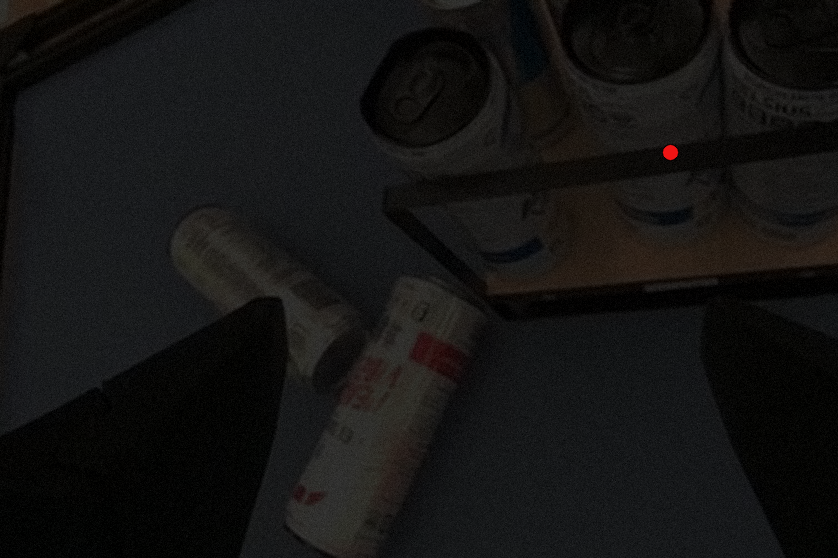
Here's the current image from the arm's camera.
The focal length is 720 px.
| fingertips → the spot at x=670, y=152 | 16.6 centimeters |
